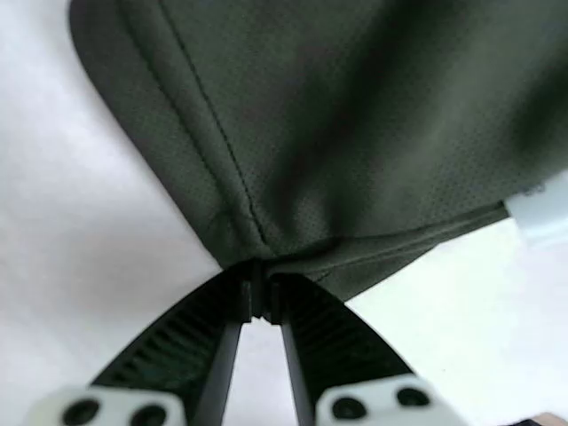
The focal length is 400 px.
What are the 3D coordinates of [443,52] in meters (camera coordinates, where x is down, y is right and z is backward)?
(-0.035, 0.035, -0.088)

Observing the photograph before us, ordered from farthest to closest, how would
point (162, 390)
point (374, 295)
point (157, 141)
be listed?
point (374, 295)
point (157, 141)
point (162, 390)

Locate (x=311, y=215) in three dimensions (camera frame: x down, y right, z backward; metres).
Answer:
(0.001, 0.007, -0.107)

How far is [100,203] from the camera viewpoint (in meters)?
0.107

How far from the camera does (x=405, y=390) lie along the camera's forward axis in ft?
0.245

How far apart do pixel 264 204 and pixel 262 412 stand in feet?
0.279

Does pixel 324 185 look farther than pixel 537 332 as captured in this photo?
No

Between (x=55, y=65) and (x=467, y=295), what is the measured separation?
5.07 inches

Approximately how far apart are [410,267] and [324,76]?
62 millimetres

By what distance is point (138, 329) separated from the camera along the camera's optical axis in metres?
0.127

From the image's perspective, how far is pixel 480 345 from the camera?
0.136m

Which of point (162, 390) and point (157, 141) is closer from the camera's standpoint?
point (162, 390)

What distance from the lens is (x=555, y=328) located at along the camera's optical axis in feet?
0.438

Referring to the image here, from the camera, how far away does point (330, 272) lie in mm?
120

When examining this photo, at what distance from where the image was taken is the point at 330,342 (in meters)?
0.090

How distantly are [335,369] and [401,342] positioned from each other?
6.0 cm

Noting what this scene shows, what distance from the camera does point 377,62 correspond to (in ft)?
0.305

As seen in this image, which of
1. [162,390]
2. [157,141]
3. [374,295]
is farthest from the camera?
[374,295]

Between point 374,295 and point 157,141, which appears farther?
point 374,295

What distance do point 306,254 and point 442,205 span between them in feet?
0.126

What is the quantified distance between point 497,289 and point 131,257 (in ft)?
0.364

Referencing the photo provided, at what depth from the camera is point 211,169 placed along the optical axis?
0.341 feet

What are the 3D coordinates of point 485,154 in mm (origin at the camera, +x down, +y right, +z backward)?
(-14, 49, -99)
